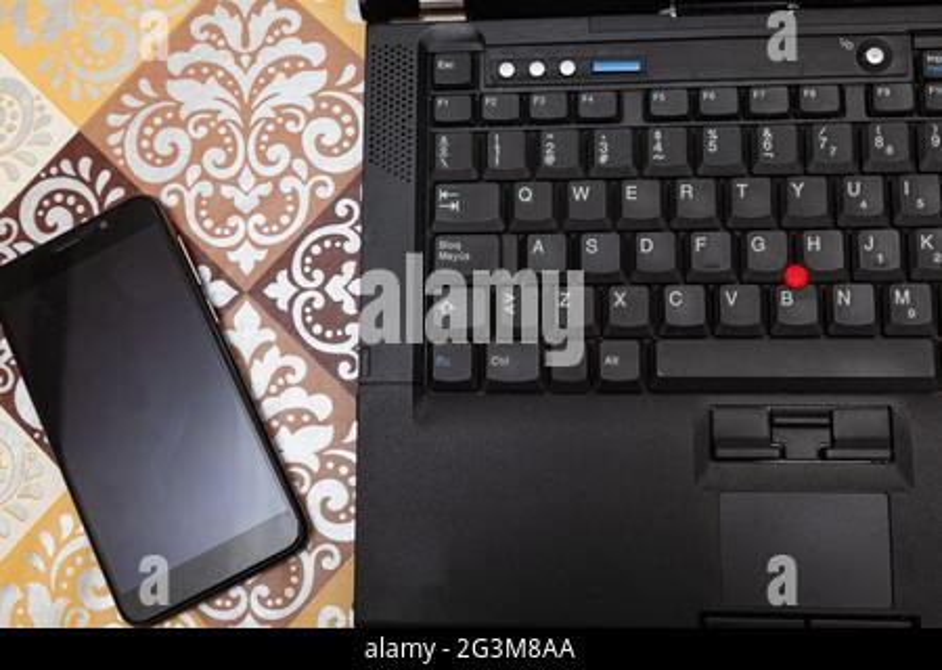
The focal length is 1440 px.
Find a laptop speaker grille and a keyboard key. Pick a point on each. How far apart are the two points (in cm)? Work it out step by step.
Laptop speaker grille: at (392, 109), depth ~ 53.1 cm
Keyboard key: at (467, 208), depth ~ 52.0 cm
Offset across the image ~ 4.7 cm
Depth offset = 53.1 - 52.0 = 1.1 cm
Straight-line distance = sqrt(offset across the image**2 + depth offset**2) = sqrt(4.7**2 + 1.1**2) = 4.8 cm
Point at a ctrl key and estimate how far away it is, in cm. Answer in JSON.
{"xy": [513, 367], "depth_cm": 51.1}
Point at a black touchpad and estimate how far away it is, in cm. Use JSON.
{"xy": [806, 549], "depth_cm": 50.4}
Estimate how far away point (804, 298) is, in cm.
50.7
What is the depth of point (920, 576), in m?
0.499
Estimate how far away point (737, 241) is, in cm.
51.4
